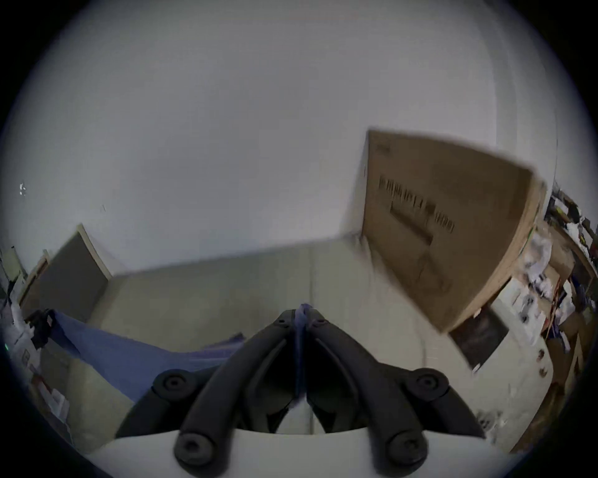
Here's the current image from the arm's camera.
Relative to the camera, the surface at (189, 156) sits at a depth of 20 in.
The estimated depth of the surface at (214, 102) from the camera is 17 in.
The surface at (289, 119) is at a depth of 21 in.
A straight line from the surface at (282, 148) to the surface at (289, 119) would be 4 in long.
The camera sees the surface at (312, 138) at a depth of 23 in.
Of the surface at (282, 148) and the surface at (270, 257), the one farther from the camera is the surface at (270, 257).
The image puts the surface at (188, 108) at a depth of 17 in.
